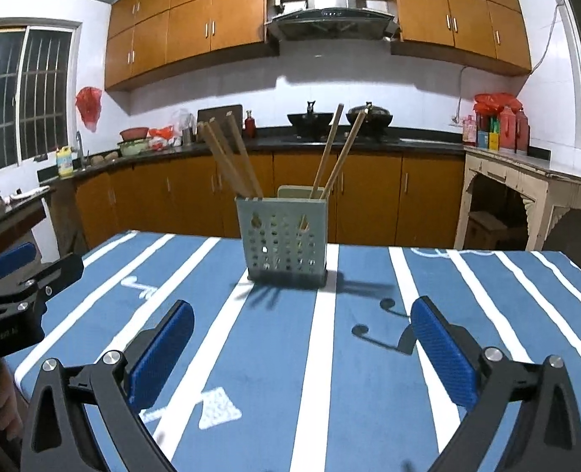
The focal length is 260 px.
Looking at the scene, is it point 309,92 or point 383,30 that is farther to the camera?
point 309,92

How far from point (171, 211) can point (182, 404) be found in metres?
1.824

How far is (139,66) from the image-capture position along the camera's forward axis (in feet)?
5.244

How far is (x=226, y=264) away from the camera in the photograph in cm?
48.7

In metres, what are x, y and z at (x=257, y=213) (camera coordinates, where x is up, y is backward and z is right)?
(0.032, -0.376, -0.048)

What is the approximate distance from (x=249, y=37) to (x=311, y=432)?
1.984 m

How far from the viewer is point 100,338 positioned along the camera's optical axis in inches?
11.16

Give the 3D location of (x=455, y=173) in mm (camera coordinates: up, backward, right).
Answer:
(371, -1320, 995)

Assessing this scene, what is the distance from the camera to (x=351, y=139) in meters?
0.308

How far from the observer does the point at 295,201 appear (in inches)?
13.89

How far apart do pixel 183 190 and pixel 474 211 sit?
6.402ft

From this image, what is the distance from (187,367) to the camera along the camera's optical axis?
26.2 centimetres

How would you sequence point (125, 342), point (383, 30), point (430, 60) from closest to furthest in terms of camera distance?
point (125, 342) → point (383, 30) → point (430, 60)

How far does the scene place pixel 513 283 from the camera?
0.352 meters

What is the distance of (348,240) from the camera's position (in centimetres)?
165.5

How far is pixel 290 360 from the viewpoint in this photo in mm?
277

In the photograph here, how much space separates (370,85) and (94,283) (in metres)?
2.069

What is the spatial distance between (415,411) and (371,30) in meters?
2.072

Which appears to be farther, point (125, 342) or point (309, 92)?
point (309, 92)

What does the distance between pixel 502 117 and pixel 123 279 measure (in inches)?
88.20

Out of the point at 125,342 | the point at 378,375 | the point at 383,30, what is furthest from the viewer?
the point at 383,30

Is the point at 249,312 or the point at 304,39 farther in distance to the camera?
the point at 304,39

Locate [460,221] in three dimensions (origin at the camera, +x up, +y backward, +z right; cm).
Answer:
(8.1, -135.6, 104.0)
